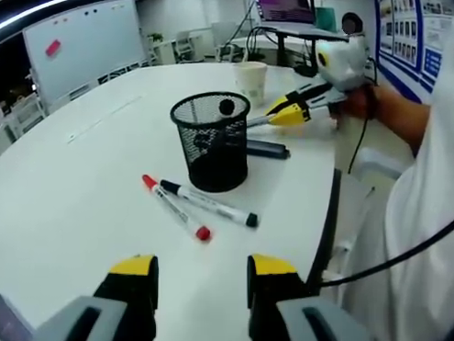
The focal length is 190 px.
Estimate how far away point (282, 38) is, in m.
0.755
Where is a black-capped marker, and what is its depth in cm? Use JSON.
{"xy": [208, 203], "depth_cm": 21.5}
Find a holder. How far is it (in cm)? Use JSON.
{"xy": [212, 139], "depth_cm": 19.0}
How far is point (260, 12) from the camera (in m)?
0.626
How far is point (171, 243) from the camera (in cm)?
19.3
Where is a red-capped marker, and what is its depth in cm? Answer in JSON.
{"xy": [176, 208], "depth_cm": 21.4}
